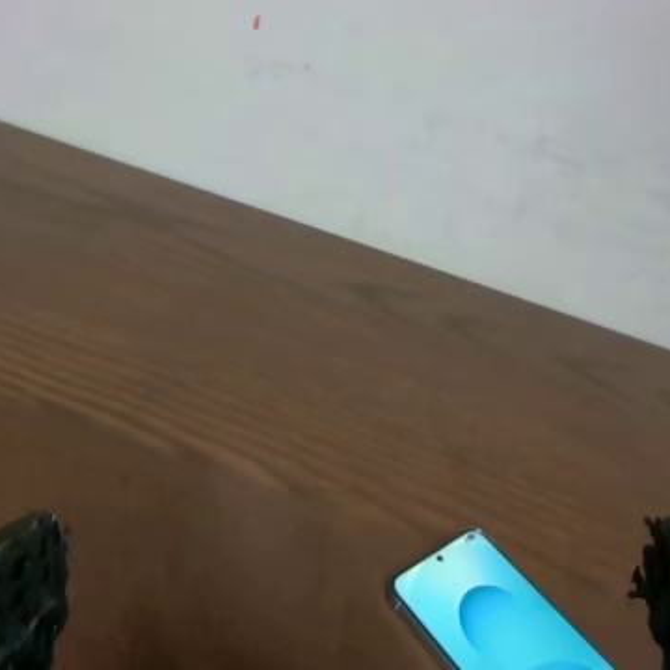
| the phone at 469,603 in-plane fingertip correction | right: 2.2 inches and down: 6.6 inches |
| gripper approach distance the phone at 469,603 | 5.1 inches |
